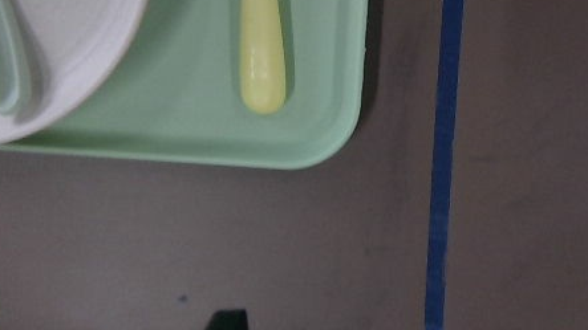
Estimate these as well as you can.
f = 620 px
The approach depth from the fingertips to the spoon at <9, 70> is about 12.8cm.
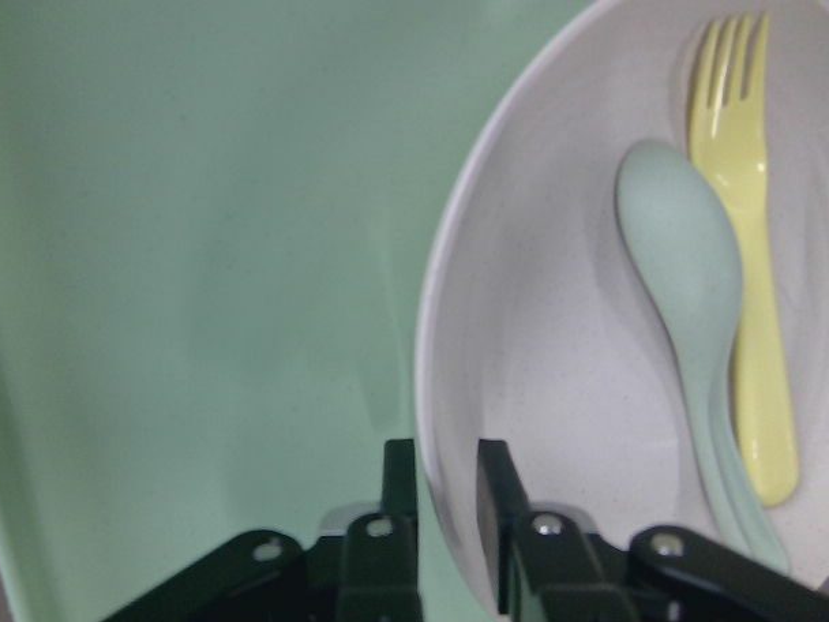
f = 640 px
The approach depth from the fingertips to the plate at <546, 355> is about 3.8cm.
